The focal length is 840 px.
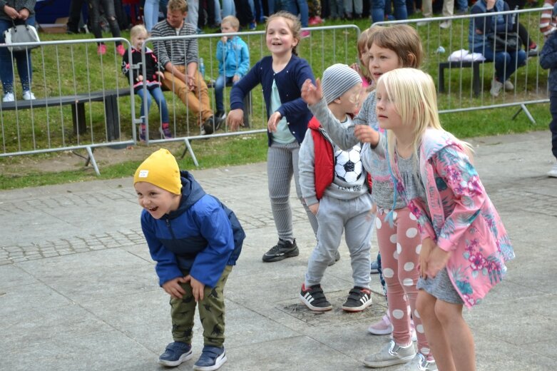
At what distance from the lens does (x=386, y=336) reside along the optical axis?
4621 millimetres

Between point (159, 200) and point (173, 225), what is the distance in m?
0.17

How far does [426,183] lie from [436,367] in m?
1.01

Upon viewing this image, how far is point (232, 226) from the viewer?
14.1ft

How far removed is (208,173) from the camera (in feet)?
32.4

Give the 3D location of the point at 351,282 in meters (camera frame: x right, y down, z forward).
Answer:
(0.49, 0.65, 5.63)

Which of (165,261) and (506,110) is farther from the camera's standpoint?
(506,110)

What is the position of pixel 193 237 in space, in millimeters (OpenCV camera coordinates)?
(-419, 259, 4145)

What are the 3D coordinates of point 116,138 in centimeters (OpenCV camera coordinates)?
(-214, -62, 1109)

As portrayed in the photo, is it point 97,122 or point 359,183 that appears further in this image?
point 97,122

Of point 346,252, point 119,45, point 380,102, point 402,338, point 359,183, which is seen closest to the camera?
point 380,102

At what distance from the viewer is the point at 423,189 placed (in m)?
3.62

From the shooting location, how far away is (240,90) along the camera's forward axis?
6109mm

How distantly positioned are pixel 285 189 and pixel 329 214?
49.6 inches

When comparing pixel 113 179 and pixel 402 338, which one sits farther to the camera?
pixel 113 179

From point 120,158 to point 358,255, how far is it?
6.05m

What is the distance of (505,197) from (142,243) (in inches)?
138

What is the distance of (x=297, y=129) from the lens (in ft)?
19.4

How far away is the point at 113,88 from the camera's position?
12.7 metres

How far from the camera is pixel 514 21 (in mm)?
12297

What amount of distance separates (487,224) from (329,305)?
184 centimetres

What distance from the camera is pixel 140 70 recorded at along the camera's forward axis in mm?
10703

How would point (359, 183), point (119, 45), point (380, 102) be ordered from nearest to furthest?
point (380, 102), point (359, 183), point (119, 45)
